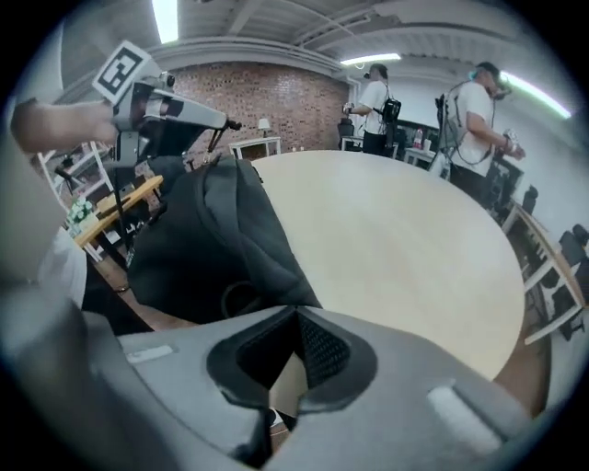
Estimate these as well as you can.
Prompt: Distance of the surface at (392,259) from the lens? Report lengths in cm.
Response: 17.3

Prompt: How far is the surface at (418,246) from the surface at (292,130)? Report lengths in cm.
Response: 358.9

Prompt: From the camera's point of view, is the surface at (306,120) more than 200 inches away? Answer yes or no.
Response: No

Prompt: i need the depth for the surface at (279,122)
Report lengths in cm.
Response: 251.4

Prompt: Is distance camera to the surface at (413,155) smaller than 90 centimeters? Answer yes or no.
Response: No

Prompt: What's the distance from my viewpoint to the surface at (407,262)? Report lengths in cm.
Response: 16.6

